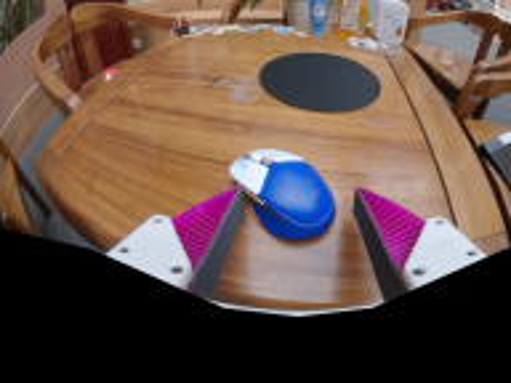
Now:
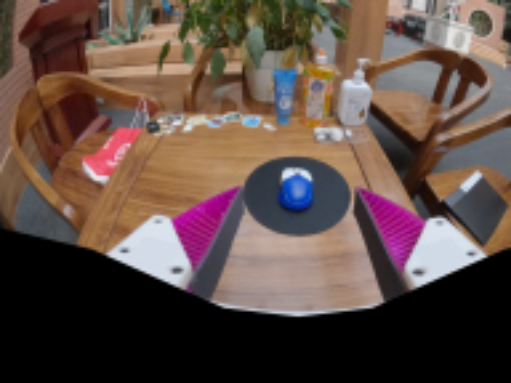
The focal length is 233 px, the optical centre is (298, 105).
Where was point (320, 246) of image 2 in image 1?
[338, 124]
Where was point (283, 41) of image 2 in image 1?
out of view
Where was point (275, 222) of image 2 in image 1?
[289, 95]
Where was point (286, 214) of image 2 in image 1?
[304, 90]
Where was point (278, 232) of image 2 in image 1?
[290, 104]
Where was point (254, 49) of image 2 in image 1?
out of view
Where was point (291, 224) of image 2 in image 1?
[307, 99]
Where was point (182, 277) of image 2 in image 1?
on the gripper
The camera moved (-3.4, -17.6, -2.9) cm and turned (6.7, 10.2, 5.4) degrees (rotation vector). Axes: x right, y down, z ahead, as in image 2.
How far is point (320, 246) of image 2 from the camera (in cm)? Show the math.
In image 1: (338, 124)
Lens distortion: too large to triangulate
Depth ≈ 33.6 cm
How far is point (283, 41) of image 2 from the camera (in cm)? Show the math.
In image 1: out of view, so can't triangulate
Depth ≈ 103.1 cm
